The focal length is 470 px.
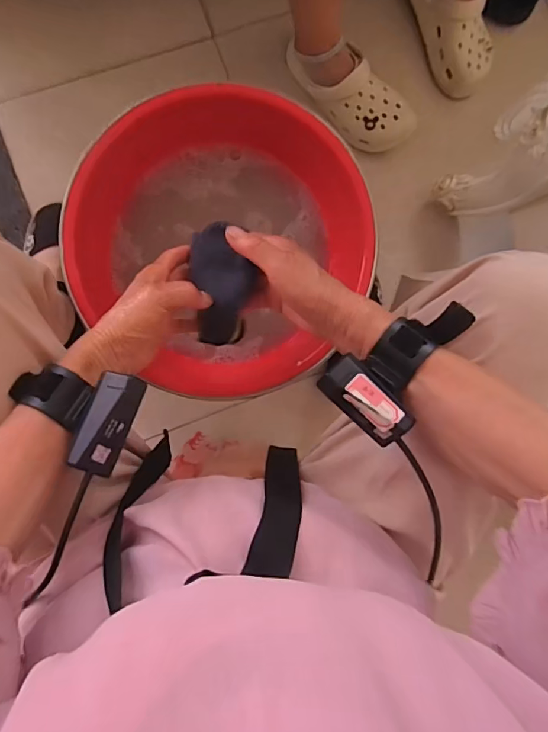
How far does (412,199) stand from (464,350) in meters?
0.547

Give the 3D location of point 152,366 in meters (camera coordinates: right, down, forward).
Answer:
(-0.146, 0.000, 0.555)

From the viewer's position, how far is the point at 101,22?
70.3cm

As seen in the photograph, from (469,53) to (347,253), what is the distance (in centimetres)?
50.0

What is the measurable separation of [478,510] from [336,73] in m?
0.660

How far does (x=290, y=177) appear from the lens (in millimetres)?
604

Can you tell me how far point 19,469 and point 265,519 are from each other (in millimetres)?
169

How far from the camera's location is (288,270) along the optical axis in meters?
0.370

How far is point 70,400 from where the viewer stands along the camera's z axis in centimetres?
33.8

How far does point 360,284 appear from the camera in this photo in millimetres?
554

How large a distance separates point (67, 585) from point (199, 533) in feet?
0.350

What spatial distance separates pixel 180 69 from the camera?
0.764 meters

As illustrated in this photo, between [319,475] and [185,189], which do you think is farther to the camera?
[185,189]

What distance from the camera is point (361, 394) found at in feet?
1.131

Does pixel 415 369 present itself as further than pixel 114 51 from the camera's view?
No

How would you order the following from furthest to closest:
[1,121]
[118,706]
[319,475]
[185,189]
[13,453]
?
[1,121] → [185,189] → [319,475] → [13,453] → [118,706]

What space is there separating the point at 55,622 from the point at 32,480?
9.8 centimetres

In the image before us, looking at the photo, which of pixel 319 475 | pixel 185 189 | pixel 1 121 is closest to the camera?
pixel 319 475

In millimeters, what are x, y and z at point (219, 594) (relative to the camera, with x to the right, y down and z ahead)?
(-31, 123, 266)

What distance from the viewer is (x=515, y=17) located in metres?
0.840

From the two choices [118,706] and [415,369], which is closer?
[118,706]

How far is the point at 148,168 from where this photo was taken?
57.4cm

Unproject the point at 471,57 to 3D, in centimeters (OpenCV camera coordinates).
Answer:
(33.3, -52.1, 77.2)
